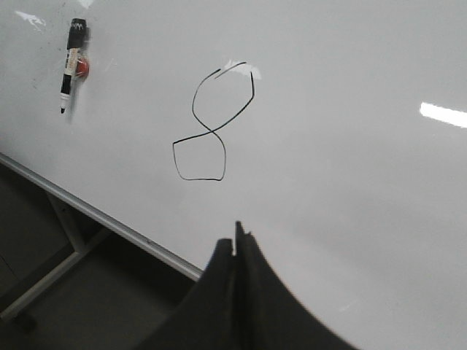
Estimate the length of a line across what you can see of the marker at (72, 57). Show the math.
Actual span ≈ 14.1 cm
Endpoints: (64, 110), (79, 19)
Apparent span = √((79 - 64)² + (110 - 19)²) = 92 px
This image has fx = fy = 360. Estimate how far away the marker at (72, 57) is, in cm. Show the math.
Depth = focal length × actual span / apparent span = 360 × 14.1 / 92 = 55.2 cm
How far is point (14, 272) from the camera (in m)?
1.127
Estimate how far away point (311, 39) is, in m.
0.371
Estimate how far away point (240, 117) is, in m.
0.420
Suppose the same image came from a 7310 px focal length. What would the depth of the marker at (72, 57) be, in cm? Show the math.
Depth = focal length × actual span / apparent span = 7310 × 14.1 / 92 = 1120.3 cm
